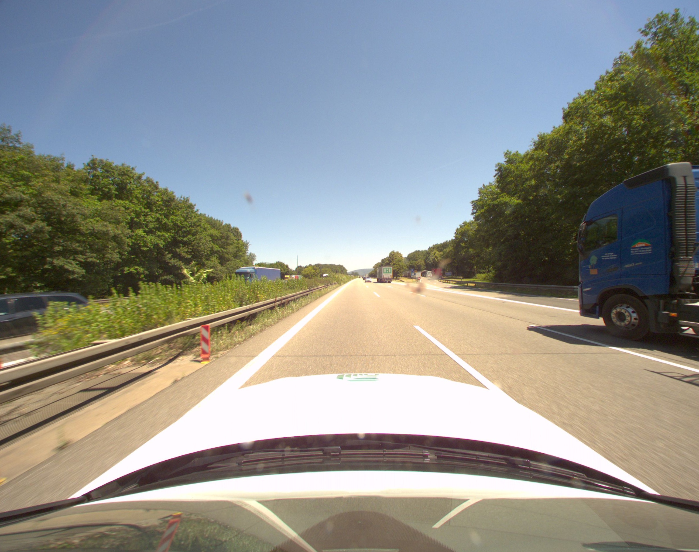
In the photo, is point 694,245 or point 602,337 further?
point 602,337

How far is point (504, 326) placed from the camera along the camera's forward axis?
784cm

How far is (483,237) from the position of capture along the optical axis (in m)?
37.6

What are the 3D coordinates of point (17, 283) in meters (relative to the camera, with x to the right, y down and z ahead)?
(-32.50, 0.82, 25.20)

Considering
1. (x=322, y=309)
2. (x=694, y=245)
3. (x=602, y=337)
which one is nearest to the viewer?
(x=694, y=245)

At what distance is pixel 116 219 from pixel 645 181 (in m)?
46.6

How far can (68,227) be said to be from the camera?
111 ft

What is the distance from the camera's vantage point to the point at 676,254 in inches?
200

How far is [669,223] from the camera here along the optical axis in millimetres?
5212

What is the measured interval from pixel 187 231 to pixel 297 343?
5204cm

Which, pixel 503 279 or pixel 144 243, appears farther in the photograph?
pixel 503 279

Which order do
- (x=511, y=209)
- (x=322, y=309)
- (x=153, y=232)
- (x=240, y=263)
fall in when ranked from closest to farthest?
(x=322, y=309) < (x=511, y=209) < (x=153, y=232) < (x=240, y=263)

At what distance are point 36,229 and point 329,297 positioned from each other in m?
28.8

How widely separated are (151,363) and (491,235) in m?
34.2

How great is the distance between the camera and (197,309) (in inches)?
255

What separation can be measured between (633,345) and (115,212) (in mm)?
44385

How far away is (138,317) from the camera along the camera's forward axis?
18.5 feet

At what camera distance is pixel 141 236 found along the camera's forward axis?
1540 inches

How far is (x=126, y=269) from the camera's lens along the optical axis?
1435 inches

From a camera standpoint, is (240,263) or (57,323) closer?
(57,323)

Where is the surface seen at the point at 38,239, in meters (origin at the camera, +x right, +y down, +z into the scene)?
(-35.23, -3.84, 29.18)

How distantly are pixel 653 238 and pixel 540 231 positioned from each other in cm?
2714

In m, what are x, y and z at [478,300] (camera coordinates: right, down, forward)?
(7.30, 1.55, 15.47)
